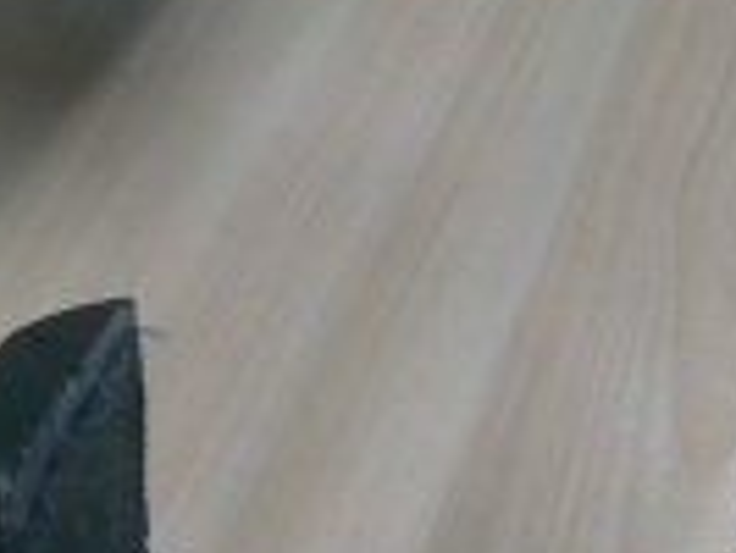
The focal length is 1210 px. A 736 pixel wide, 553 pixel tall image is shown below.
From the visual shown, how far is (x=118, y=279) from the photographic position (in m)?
0.221

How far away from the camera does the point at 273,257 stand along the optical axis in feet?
0.736

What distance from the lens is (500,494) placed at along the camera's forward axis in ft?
0.638

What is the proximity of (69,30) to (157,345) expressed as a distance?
87mm

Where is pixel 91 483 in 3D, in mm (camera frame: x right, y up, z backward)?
(-20, -15, -85)

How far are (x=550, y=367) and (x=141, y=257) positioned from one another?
0.078 m

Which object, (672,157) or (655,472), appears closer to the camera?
(655,472)

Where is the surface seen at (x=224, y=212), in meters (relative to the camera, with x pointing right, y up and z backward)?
(-0.028, 0.012, -0.230)

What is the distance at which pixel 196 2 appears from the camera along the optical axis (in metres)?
0.267

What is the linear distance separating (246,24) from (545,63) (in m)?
0.065

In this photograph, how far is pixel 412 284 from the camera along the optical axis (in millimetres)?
220

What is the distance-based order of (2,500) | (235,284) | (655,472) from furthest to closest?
(235,284) > (655,472) > (2,500)

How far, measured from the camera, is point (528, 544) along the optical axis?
18.9 cm

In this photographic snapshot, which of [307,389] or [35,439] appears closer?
[35,439]

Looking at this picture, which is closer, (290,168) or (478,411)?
(478,411)

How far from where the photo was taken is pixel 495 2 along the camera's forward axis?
0.267 m

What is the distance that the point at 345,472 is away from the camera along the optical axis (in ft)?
0.645

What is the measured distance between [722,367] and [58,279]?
120 millimetres

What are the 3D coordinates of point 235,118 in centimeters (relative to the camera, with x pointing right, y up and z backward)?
(-2.7, 3.2, -24.5)

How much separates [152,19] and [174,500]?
0.117 metres

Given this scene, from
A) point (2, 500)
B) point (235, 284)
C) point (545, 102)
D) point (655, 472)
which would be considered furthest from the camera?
point (545, 102)

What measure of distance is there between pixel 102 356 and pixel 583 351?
133mm

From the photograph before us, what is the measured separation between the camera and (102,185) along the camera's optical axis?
0.235m
